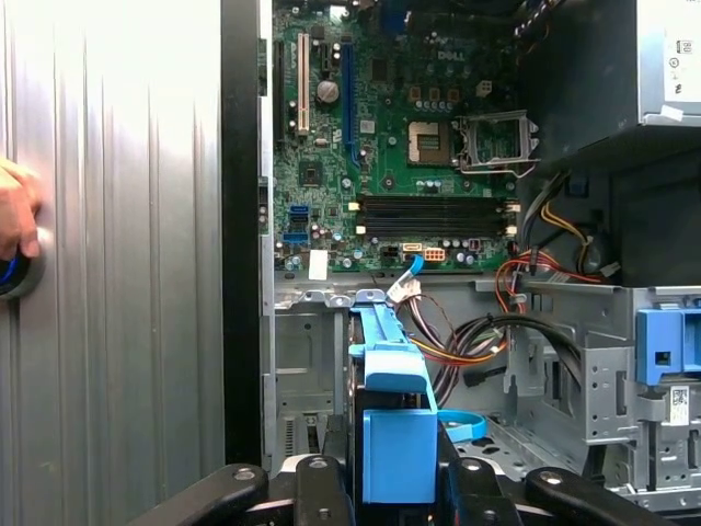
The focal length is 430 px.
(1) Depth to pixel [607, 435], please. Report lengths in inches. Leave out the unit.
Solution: 10.6
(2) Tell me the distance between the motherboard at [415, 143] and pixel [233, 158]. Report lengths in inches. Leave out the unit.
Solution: 8.6
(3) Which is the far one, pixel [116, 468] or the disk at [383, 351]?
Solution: pixel [116, 468]
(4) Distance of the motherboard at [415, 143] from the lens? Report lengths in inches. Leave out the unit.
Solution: 15.8
